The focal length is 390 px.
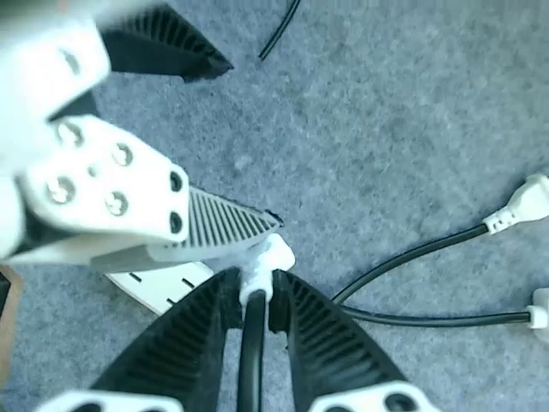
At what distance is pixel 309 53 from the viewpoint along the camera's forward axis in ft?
0.690

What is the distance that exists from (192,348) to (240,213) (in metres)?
0.057

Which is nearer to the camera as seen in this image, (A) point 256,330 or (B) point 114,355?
(A) point 256,330

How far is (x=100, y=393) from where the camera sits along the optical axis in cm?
7.4

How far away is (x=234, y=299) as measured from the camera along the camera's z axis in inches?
4.65

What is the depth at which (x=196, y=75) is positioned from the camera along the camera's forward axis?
0.138 m

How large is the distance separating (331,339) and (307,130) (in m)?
0.138

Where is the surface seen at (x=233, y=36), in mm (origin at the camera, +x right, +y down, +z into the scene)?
(-27, -91, 208)

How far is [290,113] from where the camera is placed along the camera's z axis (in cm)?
20.9

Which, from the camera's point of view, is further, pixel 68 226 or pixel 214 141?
pixel 214 141

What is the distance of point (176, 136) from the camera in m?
0.206

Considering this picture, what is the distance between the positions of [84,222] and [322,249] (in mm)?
147

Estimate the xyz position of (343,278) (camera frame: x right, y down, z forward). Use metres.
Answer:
(0.032, 0.039, 0.208)

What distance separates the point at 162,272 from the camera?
185mm

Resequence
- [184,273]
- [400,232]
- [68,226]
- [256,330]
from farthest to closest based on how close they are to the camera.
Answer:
[400,232]
[184,273]
[256,330]
[68,226]

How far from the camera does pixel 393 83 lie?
212mm

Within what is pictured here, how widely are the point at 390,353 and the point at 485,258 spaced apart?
2.87 inches

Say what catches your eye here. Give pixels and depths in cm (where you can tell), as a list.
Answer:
- white two-prong plug (273, 253)
- white outlet socket (154, 289): 18.5 cm
